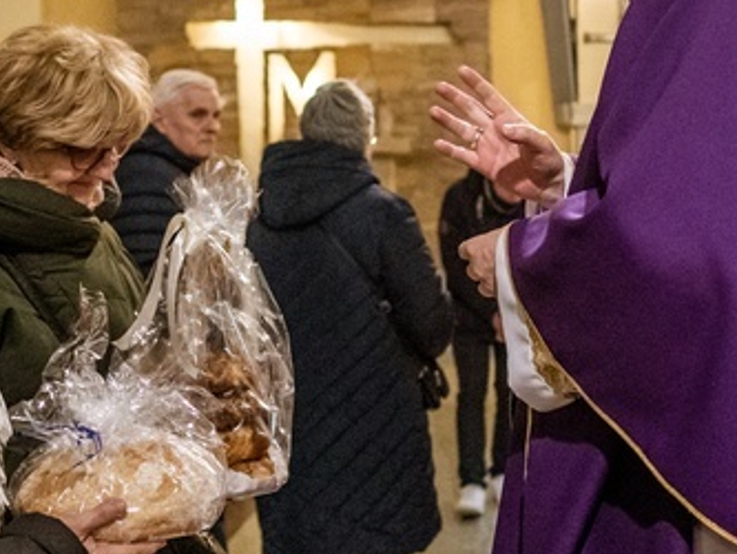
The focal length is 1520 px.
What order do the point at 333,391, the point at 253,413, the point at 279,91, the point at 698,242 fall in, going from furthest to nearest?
the point at 279,91, the point at 333,391, the point at 253,413, the point at 698,242

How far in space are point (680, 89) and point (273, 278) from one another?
2.24m

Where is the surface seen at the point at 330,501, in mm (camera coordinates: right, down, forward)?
(-98, 580, 3942)

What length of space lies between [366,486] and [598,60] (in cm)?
496

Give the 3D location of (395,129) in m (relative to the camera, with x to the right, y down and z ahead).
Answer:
(0.20, -1.11, 11.41)

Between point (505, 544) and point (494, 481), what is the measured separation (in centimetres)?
492

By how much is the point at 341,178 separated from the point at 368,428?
25.9 inches

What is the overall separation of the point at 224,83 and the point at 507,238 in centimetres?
972

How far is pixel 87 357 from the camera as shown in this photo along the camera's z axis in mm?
2073

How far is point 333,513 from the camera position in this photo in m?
3.94

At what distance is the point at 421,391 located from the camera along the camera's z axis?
13.9 ft

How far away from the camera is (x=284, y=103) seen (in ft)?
37.8

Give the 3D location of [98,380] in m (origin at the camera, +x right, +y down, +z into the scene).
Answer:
(-0.36, 0.14, 2.04)

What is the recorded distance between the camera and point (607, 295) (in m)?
1.83

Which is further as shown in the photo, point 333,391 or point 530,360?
point 333,391

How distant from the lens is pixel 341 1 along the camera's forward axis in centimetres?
1159

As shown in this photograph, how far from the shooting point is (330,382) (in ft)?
13.0

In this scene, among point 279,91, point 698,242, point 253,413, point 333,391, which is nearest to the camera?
point 698,242

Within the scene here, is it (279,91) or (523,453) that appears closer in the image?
(523,453)

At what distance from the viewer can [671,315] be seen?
5.92 feet

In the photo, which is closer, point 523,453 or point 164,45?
point 523,453

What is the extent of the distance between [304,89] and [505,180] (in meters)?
9.21

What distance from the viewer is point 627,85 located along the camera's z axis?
192cm
